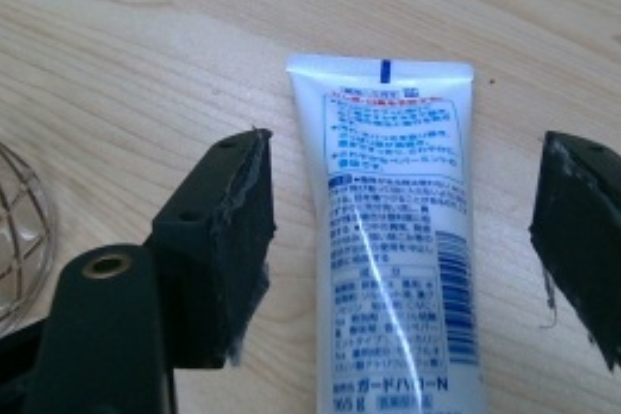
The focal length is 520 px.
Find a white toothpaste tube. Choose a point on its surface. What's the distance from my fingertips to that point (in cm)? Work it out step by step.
Where the fingertips would meet: pixel (404, 182), depth ≈ 11.2 cm
White toothpaste tube: pixel (386, 110), depth ≈ 15.5 cm
Ahead = object depth − fingertip depth = 15.5 − 11.2 = 4.3 cm
Right of the fingertips ≈ -0.2 cm
Down from the fingertips ≈ -1.9 cm
Total distance = √(ahead² + right² + down²) = √(4.3² + (-0.2)² + (-1.9)²) = 4.7 cm
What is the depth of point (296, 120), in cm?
17.5
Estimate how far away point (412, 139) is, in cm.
14.9
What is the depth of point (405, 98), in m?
0.159
